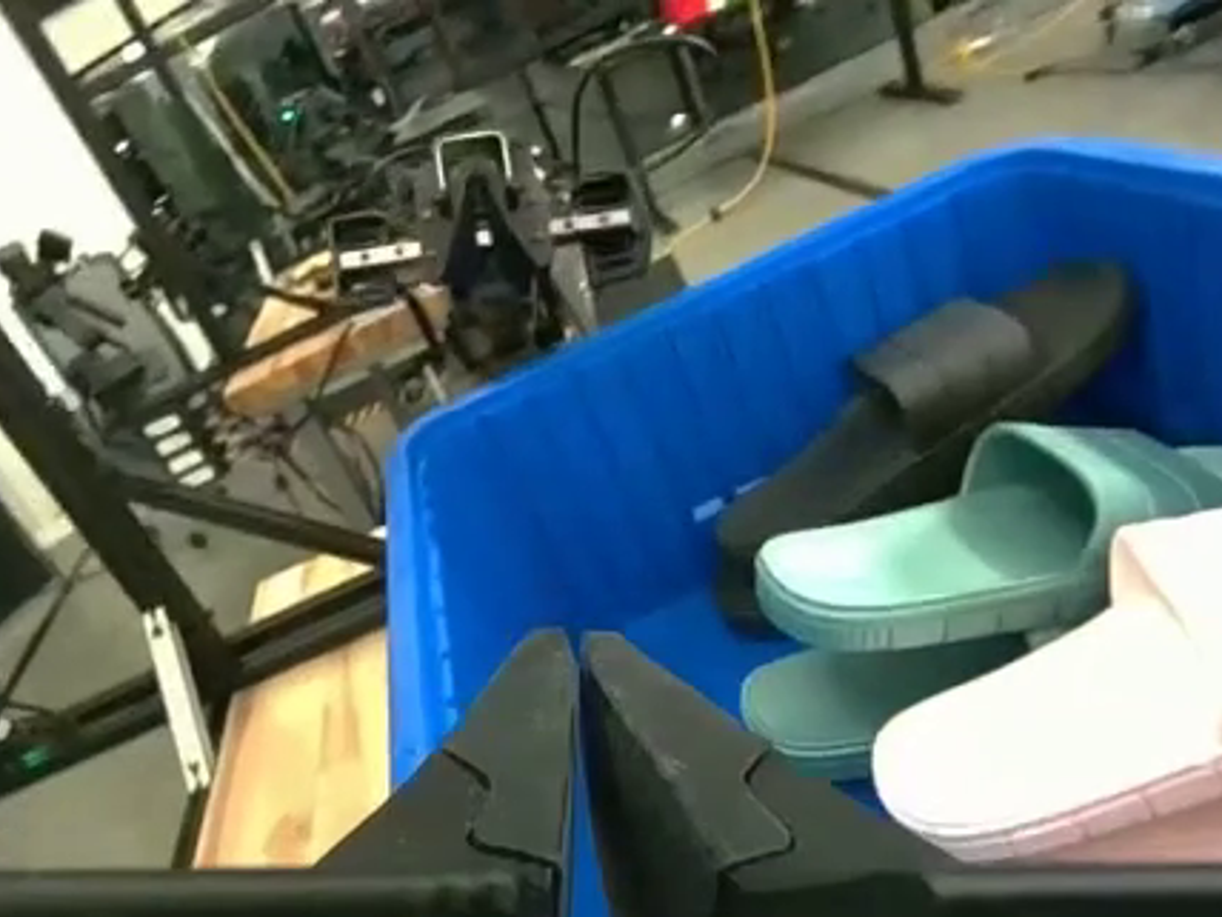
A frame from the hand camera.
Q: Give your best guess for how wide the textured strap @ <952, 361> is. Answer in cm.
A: 8.0 cm
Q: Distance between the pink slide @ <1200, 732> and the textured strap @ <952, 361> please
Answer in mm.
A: 241 mm
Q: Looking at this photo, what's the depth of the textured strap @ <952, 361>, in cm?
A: 50.8 cm
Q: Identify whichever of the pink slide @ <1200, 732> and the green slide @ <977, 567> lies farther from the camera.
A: the green slide
